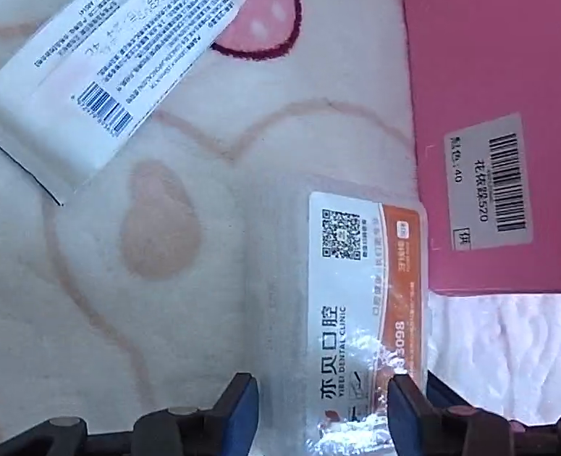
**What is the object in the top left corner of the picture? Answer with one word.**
Packet

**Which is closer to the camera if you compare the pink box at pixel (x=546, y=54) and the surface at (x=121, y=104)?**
surface at (x=121, y=104)

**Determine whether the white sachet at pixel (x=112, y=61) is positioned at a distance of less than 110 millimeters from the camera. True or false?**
false

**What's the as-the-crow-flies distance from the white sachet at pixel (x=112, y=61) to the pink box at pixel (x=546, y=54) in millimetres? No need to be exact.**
150

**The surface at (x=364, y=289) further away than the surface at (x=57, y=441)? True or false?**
true

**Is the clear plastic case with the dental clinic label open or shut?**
The clear plastic case is shut.

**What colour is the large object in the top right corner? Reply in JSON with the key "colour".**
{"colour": "pink"}

